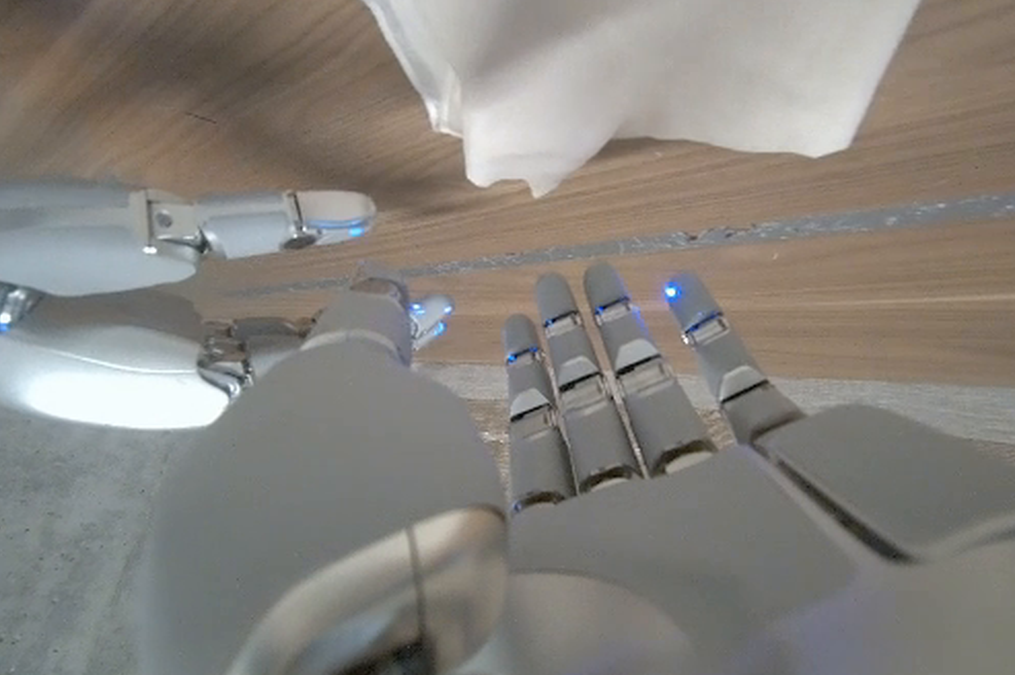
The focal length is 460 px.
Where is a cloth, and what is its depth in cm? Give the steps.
Position in the image: (558, 66)
Opposite edges: (416, 88), (873, 88)
Size in pixels = 873 - 416 = 457 px
Physical size ≈ 19.9 cm
Distance from the camera = focal length × physical size / size in pixels = 460 × 19.9 / 457 = 20.0 cm
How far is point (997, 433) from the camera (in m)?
0.41
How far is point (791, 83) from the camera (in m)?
0.18
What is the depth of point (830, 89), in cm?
18.3
